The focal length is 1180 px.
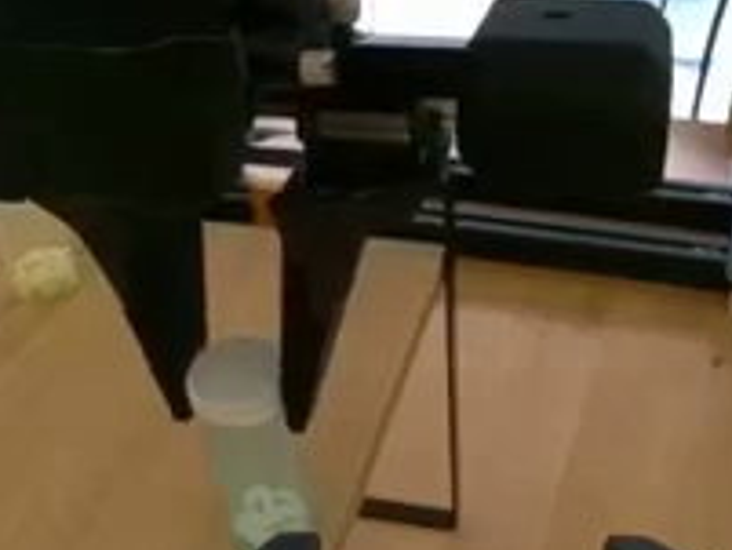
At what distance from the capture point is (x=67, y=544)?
1.069 feet

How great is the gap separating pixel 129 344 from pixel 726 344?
1.100ft

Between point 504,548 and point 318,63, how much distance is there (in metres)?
0.311

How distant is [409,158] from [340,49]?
1.05 inches

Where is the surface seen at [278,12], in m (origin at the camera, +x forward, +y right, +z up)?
(0.207, -0.015, 0.044)

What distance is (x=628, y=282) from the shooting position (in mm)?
648

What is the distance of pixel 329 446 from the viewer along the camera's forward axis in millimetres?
351

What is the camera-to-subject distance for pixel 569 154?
233 mm

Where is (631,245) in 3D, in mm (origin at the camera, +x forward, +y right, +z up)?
(648, 144, 15)

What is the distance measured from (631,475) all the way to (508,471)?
0.056m

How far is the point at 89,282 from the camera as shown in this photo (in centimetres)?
42.5

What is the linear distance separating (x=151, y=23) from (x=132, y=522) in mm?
184

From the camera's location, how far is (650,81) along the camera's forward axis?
8.91 inches

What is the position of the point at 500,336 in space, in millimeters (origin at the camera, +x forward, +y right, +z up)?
(619, 70, -33)

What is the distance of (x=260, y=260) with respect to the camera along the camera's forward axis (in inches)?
17.08

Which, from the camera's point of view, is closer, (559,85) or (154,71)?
(154,71)

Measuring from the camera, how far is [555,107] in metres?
0.230

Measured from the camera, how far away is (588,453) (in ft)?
1.790

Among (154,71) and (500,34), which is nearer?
(154,71)

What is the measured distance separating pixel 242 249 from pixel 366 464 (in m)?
0.122
